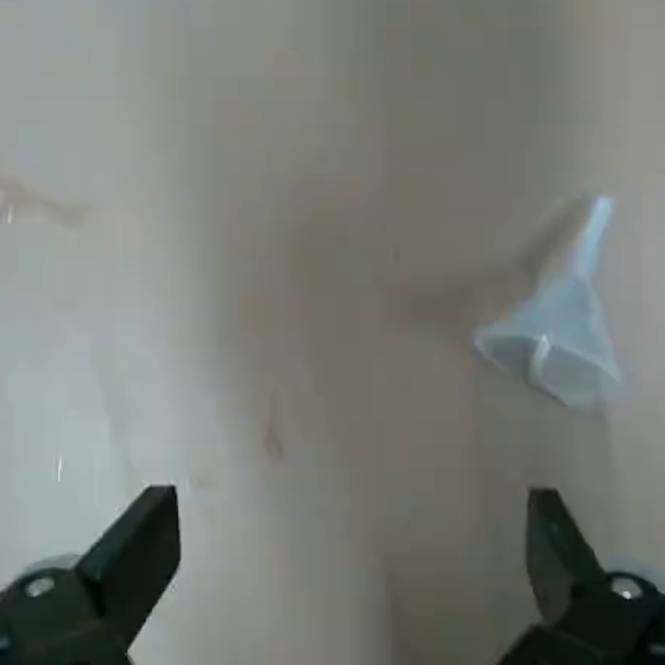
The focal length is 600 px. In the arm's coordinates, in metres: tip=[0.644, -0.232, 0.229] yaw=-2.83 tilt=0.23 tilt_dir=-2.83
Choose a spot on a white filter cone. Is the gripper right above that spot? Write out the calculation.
White filter cone: pixel (550, 341)
Going straight down, the gripper lands at: (296, 339)
Gap right in the picture ≈ 0.178 m
Gap up in the picture ≈ -0.009 m
Picture right, in the arm's axes = (cos(yaw), sin(yaw)) = (cos(-2.83), sin(-2.83)) = (-0.952, -0.307)
Picture up, in the arm's axes = (-sin(yaw), cos(yaw)) = (0.307, -0.952)
Move = gap right × picture right + gap up × picture up = 0.178 × (-0.952, -0.307) + (-0.009) × (0.307, -0.952) = (-0.172, -0.046) m
New position = tip + move = (0.644, -0.232) + (-0.172, -0.046) = (0.472, -0.278) m
Distance to move = √((-0.172)² + (-0.046)²) = 0.178 m
Lined up (within 0.02 m)? 0.178 ≥ 0.02, so no
